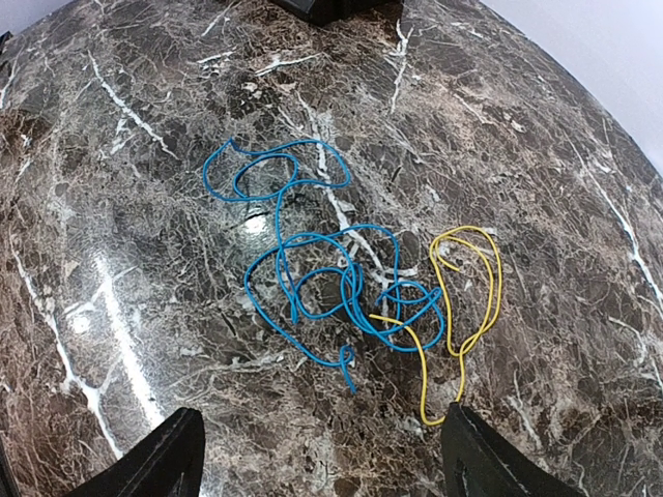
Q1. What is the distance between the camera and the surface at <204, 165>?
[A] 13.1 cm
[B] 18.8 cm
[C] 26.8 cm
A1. C

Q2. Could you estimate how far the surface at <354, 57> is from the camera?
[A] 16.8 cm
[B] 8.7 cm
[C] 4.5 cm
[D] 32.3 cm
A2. D

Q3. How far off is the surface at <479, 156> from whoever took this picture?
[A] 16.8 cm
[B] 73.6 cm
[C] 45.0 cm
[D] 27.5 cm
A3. D

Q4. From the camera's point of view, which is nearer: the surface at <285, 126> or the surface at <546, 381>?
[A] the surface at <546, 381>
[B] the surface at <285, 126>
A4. A

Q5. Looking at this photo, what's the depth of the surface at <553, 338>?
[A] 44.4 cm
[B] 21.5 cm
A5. B

